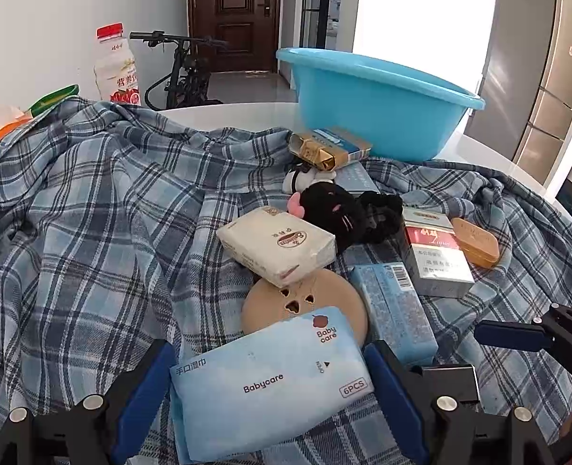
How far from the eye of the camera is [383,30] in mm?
1259

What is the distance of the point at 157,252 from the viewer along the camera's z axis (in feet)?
0.685

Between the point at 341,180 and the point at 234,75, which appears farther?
the point at 234,75

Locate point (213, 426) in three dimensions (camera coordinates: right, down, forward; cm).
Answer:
(-2.5, 6.7, 8.3)

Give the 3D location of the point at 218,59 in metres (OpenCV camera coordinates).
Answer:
(-0.904, -2.480, 3.512)

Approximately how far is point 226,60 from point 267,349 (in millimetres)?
4338

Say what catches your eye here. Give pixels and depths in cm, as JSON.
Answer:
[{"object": "plaid cloth", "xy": [71, 239], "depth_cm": 18.7}, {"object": "pale blue wet-wipe pack", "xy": [266, 386], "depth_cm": 9.2}]

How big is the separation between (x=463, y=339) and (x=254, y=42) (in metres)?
4.282

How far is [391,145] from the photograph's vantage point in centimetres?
33.1

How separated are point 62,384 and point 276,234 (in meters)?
0.179

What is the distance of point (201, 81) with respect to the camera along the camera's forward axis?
1706 mm

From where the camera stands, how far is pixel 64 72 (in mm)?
716

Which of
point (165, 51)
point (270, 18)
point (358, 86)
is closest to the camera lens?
point (358, 86)

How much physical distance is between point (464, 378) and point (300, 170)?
234 mm

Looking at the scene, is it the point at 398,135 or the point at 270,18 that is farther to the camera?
the point at 270,18

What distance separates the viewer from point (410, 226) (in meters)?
0.240

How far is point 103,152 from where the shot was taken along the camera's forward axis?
22.6 cm

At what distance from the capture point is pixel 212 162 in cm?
29.1
